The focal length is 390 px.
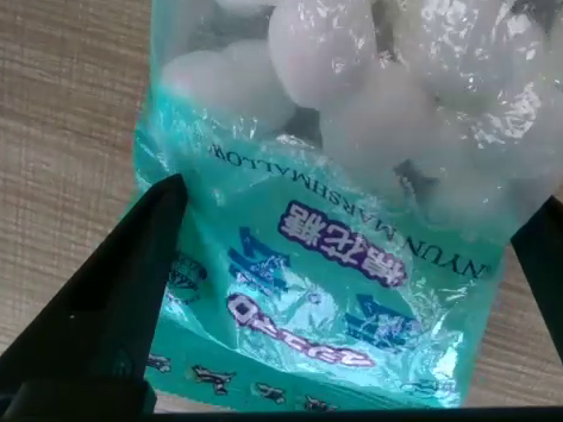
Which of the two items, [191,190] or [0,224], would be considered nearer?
[191,190]

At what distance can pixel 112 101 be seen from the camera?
12.5cm

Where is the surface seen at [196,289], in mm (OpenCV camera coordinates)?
(-24, 23, 115)

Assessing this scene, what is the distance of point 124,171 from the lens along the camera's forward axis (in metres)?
0.132

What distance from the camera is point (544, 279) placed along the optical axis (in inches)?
3.75

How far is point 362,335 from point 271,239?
0.123 ft

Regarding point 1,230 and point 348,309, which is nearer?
point 348,309

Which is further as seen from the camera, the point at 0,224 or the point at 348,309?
the point at 0,224

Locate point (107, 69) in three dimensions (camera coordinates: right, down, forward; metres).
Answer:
(-0.053, -0.043, 0.122)

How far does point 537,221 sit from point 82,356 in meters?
0.107

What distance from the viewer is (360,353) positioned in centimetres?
11.1

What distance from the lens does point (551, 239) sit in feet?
0.296

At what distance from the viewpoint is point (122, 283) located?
0.084 meters

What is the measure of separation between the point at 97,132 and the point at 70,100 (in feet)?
0.040

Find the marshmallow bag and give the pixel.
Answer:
[331, 258]

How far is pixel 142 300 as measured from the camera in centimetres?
9.2

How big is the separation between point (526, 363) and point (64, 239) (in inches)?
6.75

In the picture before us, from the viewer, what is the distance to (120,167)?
0.132 metres
